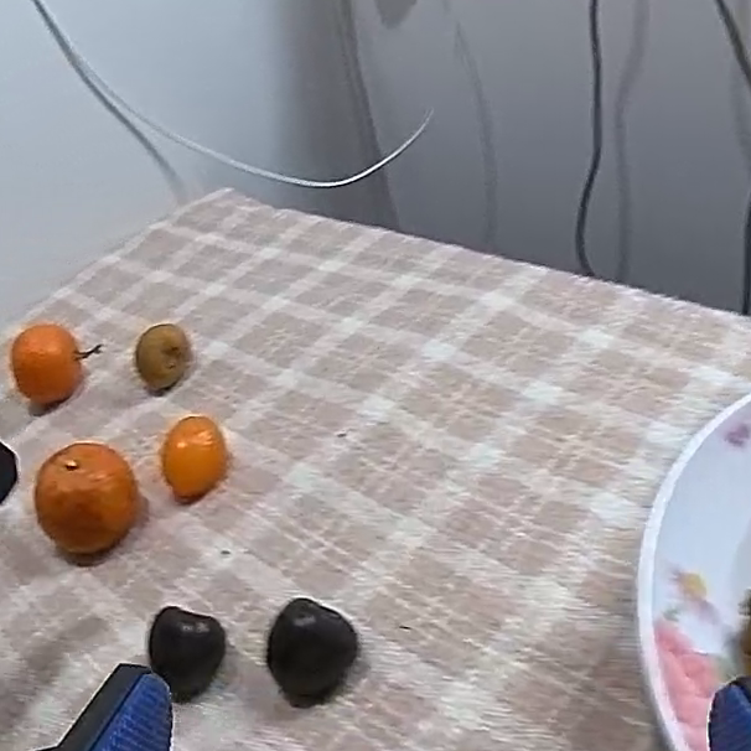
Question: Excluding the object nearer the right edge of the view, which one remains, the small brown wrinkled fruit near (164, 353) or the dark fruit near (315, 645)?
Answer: The small brown wrinkled fruit

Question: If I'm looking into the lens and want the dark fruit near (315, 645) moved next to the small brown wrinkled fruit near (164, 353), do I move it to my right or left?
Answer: Right

